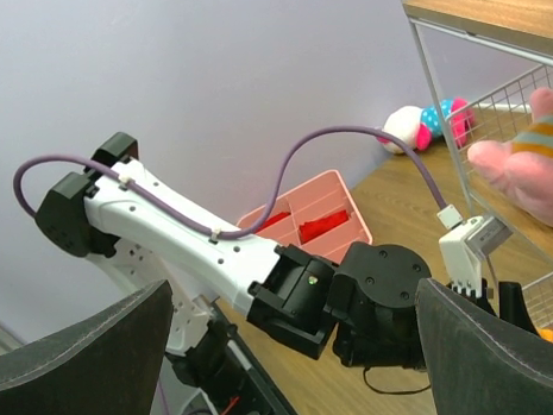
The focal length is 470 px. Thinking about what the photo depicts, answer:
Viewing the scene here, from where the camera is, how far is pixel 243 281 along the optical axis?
15.99 inches

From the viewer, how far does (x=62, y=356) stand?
90mm

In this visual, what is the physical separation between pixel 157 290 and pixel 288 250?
0.951 ft

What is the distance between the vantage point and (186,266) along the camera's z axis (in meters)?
0.45

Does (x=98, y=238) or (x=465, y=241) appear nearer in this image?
(x=465, y=241)

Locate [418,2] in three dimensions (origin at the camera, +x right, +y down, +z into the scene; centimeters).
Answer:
(9.8, -14.1, 32.1)

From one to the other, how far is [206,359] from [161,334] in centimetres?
54.2

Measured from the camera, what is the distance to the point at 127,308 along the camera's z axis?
0.12m

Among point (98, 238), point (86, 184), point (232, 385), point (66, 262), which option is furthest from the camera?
point (66, 262)

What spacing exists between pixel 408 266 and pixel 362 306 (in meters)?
0.05

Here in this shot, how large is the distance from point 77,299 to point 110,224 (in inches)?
19.38

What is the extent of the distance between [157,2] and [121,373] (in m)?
0.82

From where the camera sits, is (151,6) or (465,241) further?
(151,6)

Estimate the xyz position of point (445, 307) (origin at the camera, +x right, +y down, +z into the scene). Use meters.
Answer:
(0.044, 0.026, 0.117)

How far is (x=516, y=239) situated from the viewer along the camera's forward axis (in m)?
0.66

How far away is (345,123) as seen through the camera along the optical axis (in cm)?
102.6

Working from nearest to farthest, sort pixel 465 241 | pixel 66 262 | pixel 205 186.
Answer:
pixel 465 241
pixel 66 262
pixel 205 186

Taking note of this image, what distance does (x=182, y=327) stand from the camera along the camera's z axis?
2.009ft

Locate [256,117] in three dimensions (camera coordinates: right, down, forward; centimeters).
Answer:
(-3.9, -17.7, 93.8)

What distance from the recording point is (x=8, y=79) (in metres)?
0.76

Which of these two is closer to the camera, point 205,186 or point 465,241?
point 465,241

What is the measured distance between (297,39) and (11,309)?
0.72 m

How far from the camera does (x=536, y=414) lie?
67 mm
